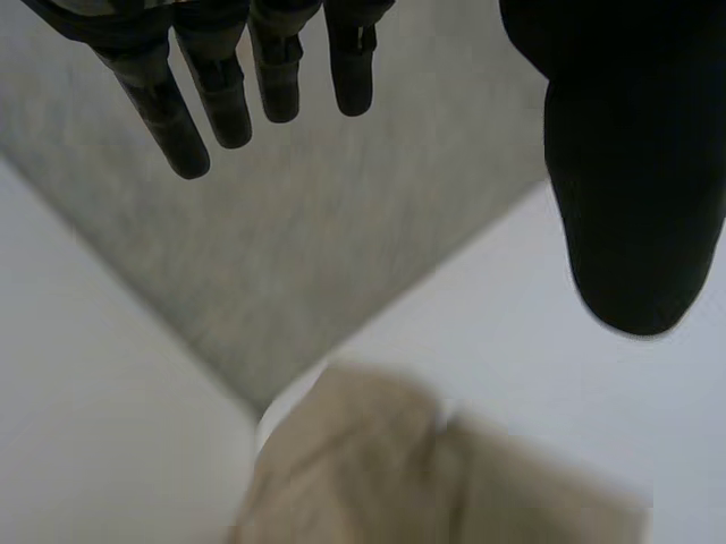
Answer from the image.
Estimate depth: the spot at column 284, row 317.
61.9 cm
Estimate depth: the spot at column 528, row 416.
31.3 cm
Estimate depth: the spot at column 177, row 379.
54.4 cm
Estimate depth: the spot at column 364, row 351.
57.2 cm
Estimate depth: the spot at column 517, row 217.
61.6 cm
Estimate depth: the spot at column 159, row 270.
57.2 cm
